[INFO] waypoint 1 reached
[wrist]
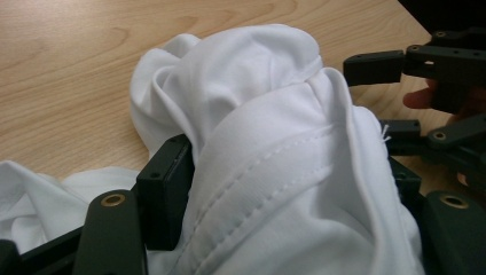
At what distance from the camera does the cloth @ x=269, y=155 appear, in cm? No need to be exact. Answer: Approx. 7 cm
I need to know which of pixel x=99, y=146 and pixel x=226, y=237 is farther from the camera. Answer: Pixel x=99, y=146
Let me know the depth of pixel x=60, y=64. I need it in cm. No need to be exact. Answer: Approx. 12 cm
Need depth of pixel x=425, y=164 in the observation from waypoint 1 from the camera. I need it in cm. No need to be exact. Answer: Approx. 20 cm
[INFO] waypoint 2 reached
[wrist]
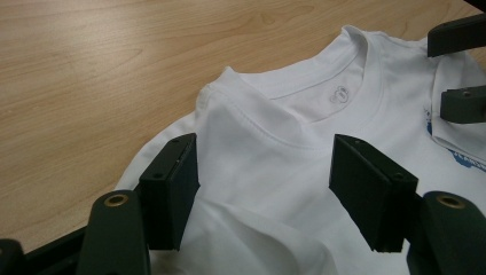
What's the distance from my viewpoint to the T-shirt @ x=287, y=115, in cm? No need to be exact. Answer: Approx. 14 cm
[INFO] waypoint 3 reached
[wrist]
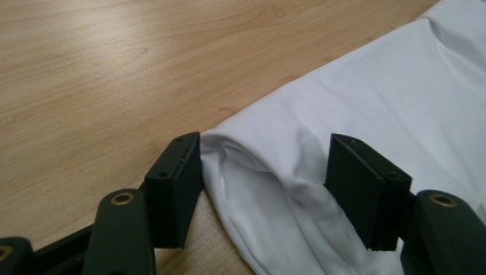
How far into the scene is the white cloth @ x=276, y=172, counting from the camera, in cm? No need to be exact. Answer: Approx. 9 cm
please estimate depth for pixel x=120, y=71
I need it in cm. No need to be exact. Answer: Approx. 13 cm
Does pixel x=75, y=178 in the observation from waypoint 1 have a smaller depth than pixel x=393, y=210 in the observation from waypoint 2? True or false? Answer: False
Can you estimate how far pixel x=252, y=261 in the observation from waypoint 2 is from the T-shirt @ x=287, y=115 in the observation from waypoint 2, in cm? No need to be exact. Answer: Approx. 8 cm
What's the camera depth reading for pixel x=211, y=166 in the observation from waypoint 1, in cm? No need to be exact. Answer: Approx. 7 cm
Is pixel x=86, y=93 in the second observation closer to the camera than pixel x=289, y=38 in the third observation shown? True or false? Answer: True
